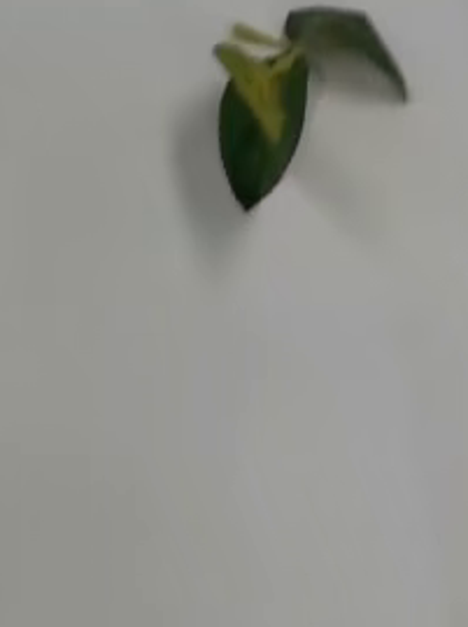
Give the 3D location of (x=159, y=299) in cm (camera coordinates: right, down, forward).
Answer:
(-2.6, -0.4, 32.4)

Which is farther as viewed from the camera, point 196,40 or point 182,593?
point 196,40

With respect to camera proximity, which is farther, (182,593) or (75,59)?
(75,59)

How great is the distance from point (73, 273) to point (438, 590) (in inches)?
6.52

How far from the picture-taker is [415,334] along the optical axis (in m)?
0.320

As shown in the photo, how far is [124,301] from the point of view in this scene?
32.3cm

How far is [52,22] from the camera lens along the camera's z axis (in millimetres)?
358

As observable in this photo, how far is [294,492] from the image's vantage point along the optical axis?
0.303 meters

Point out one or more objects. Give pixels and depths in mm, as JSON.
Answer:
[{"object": "loose leaf sprig", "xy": [278, 94], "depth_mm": 327}]

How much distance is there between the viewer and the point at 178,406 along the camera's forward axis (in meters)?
0.312

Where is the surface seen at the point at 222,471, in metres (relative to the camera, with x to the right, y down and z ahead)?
(-0.004, 0.053, 0.304)

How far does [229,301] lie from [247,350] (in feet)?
0.061

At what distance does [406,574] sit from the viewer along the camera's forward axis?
0.294 metres

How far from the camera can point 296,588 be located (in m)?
0.292

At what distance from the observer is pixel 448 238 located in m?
0.332

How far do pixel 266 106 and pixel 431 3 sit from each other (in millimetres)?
87

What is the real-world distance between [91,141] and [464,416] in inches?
6.47
